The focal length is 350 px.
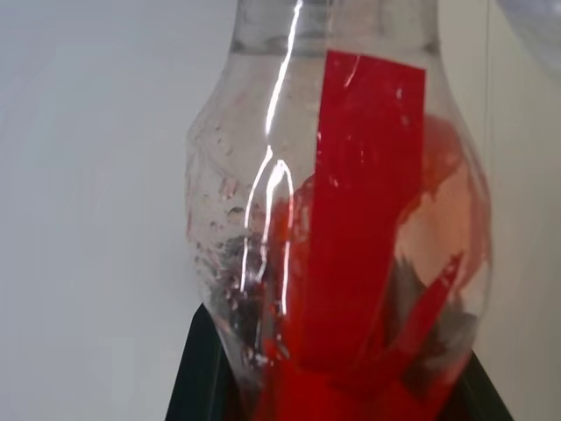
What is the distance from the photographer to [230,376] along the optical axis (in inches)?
2.42

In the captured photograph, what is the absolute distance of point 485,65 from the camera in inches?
11.76

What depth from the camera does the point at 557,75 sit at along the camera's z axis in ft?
0.79

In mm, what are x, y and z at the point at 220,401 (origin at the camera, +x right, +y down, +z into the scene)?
(-10, 33, 60)

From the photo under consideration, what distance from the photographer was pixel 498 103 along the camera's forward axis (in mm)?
276

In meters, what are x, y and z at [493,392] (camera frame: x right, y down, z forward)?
(0.040, 0.034, 0.064)

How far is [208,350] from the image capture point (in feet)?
0.21

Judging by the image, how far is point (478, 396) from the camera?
6.3 centimetres

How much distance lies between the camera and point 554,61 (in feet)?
0.81

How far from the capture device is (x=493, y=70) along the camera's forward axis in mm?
289

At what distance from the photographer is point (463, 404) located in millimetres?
62
